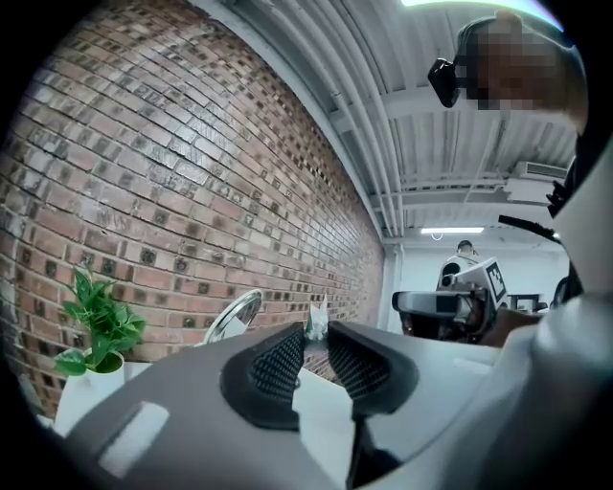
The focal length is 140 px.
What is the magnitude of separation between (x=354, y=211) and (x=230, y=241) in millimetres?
1456

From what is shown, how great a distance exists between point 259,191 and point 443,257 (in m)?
4.088

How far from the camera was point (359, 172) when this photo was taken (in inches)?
80.01

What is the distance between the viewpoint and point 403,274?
3.175m

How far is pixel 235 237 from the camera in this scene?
52.3cm

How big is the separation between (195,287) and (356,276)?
5.366 ft

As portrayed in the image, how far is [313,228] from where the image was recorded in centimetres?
94.9

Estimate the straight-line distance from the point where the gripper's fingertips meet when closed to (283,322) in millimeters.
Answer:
725

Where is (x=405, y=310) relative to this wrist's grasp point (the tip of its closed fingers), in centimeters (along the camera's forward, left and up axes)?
(4.2, -11.2, -2.5)

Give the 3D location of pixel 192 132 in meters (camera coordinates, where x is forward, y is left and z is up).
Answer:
(0.347, 0.412, 0.409)

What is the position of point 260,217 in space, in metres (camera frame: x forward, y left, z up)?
(0.613, 0.217, 0.132)

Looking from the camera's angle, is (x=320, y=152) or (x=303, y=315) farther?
(x=320, y=152)

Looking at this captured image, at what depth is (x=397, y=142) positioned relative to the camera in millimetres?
1408

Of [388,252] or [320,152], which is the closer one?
[320,152]

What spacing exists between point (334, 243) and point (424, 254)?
3219mm

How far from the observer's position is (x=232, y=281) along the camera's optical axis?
511 millimetres

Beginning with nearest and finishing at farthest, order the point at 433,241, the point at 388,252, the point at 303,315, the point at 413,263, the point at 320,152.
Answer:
the point at 303,315 < the point at 320,152 < the point at 433,241 < the point at 413,263 < the point at 388,252

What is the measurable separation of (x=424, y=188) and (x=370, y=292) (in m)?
1.984

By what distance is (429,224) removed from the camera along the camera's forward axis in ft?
9.484

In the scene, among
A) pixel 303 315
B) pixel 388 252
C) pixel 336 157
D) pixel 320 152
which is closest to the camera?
pixel 303 315

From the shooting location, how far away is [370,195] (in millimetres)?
2394

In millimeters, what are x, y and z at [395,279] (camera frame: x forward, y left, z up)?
(3220, -2116, -803)

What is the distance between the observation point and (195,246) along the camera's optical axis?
1.331 ft

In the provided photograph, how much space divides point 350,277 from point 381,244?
7.148ft

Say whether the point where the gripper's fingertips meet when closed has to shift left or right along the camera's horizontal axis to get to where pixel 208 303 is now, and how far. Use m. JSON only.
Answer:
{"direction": "left", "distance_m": 0.366}

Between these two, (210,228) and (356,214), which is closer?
(210,228)

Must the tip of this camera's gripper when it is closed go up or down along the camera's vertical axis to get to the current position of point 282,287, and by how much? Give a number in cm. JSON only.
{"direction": "down", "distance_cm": 15.4}
